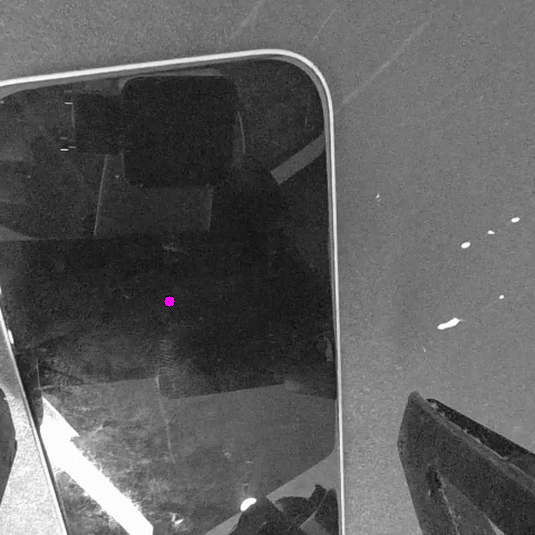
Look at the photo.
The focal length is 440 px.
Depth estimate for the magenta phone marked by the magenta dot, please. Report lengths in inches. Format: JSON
{"answer_in": 3.9}
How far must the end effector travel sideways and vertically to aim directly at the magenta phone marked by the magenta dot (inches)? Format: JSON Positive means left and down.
{"left_in": 0.3, "down_in": -0.9}
